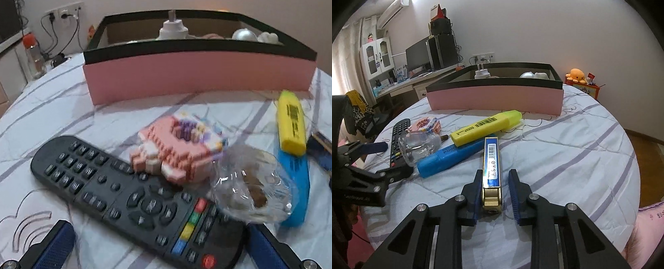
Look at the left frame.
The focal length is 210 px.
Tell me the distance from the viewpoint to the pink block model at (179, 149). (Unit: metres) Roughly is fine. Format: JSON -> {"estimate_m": 0.12}
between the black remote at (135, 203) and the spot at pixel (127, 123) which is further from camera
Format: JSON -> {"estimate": "spot at pixel (127, 123)"}
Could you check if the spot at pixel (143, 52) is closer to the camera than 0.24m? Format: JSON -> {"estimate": true}
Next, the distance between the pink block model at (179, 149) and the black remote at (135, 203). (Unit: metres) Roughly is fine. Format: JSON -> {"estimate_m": 0.04}
